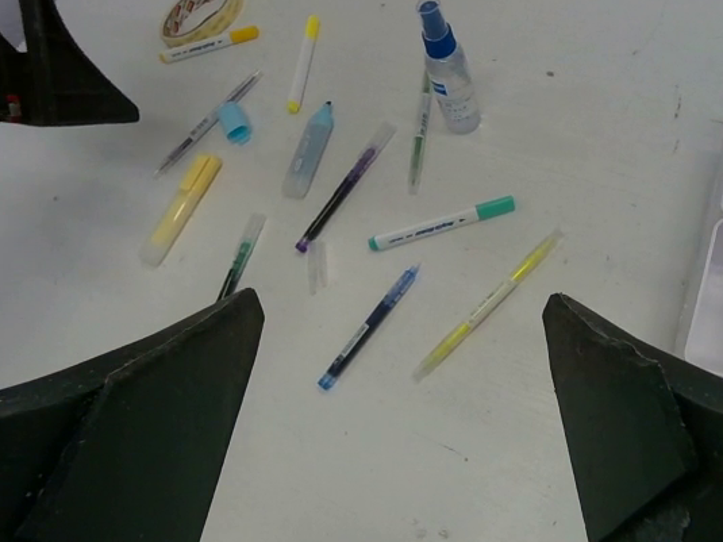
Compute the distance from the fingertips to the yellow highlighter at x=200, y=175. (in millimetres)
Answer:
approximately 422 millimeters
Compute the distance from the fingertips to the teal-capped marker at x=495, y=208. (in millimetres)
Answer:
approximately 284 millimeters
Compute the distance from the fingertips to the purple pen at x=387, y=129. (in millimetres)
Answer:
approximately 363 millimeters
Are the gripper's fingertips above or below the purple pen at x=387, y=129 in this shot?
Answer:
below
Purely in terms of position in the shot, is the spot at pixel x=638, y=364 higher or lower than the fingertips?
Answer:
lower
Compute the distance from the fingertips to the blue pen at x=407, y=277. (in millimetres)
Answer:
approximately 270 millimeters
